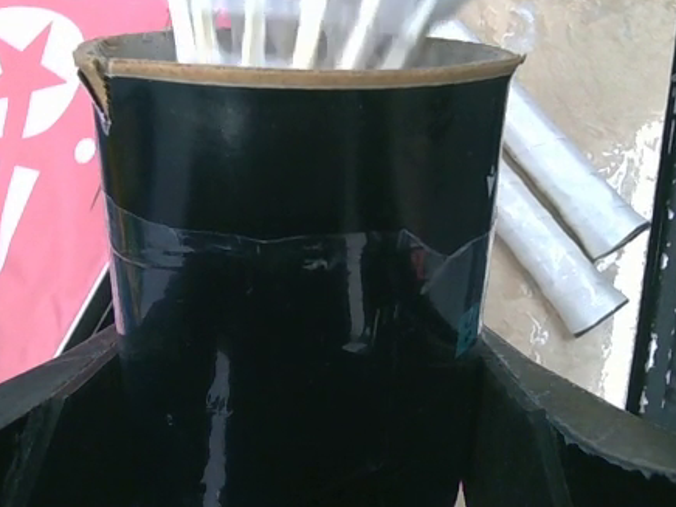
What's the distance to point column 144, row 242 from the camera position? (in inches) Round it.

Around 3 in.

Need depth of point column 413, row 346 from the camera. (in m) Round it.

Around 0.09 m.

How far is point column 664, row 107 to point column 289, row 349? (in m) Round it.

Around 0.30 m.

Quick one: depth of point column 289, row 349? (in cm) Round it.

Around 9 cm.

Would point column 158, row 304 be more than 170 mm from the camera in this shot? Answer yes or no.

No.

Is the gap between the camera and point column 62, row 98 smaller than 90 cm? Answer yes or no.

Yes.

